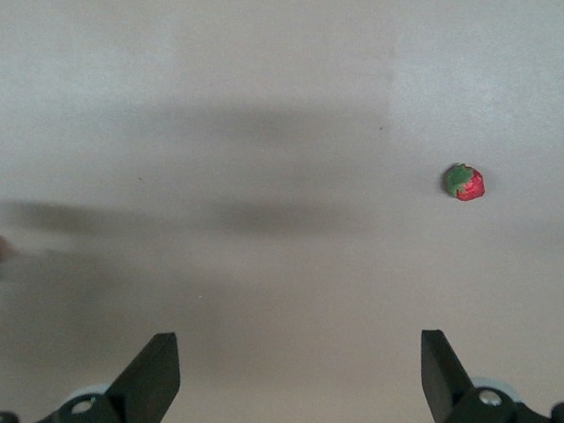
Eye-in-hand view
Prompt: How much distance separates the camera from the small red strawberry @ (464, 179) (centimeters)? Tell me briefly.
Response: The distance between the lens and the small red strawberry @ (464, 179) is 36.2 cm.

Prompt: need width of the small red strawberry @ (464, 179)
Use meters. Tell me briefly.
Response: To fit around the small red strawberry @ (464, 179), the fingers should spread 0.032 m.

